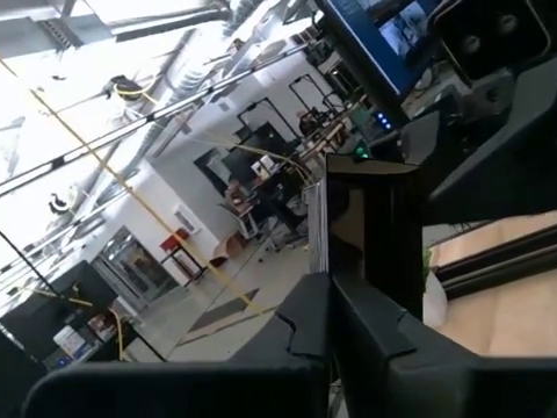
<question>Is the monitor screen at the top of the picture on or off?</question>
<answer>It is on, showing a mostly blue display.</answer>
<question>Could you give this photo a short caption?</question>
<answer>A tilted gripper's-eye view of a busy workshop-style office with exposed ceiling ducts and desks in the background.</answer>
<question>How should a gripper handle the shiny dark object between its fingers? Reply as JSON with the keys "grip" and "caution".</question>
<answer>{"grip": "Hold it with gentle, even pressure on opposite sides.", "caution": "Avoid squeezing hard or scraping it, since the glossy surface could get scratched."}</answer>
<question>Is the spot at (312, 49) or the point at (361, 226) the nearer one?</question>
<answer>the point at (361, 226)</answer>
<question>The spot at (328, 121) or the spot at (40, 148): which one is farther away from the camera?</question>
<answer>the spot at (328, 121)</answer>
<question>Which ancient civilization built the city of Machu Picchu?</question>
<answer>Machu Picchu was built by the Inca in the 15th century, so it is not truly ancient.</answer>
